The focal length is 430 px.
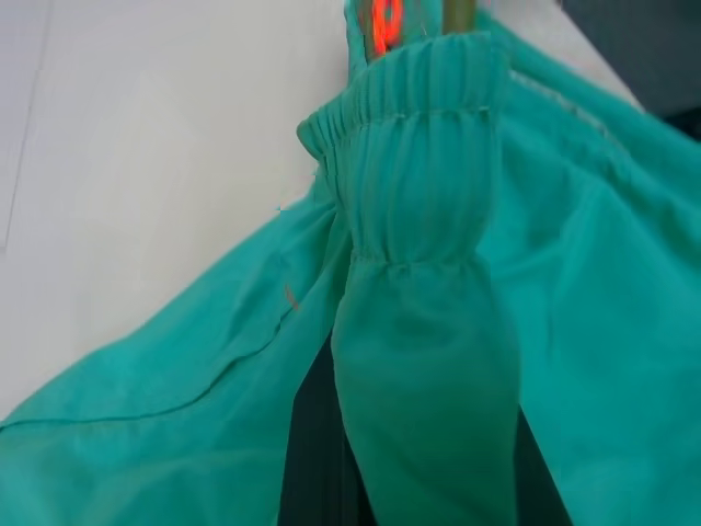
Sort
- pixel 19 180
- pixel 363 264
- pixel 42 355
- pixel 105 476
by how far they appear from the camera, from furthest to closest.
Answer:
pixel 19 180
pixel 42 355
pixel 105 476
pixel 363 264

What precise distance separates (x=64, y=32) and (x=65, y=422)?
34.7cm

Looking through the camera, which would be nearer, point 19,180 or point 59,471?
point 59,471

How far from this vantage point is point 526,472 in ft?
0.201

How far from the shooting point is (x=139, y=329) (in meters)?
0.179

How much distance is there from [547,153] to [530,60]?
0.166 feet

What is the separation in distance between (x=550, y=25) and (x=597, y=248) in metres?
0.168

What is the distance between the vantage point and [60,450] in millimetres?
156

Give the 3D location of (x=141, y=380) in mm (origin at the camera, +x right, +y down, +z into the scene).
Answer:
(-80, 46, 164)

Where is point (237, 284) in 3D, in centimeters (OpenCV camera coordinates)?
(-4.4, 0.9, 16.7)

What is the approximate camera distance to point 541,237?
0.156 meters

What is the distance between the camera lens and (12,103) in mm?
324

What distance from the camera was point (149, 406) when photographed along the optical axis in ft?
0.517

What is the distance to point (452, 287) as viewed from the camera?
6.1cm

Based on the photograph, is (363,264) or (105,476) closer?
(363,264)

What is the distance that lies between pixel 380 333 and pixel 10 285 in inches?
10.34

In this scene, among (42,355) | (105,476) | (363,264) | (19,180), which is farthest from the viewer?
(19,180)

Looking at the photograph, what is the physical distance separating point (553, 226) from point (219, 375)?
13.3cm

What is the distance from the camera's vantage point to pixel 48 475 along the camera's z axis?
0.502 ft

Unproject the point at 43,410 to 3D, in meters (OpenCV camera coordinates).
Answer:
(-0.120, 0.058, 0.165)

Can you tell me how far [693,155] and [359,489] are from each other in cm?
17.3

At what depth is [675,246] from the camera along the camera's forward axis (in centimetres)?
15.2
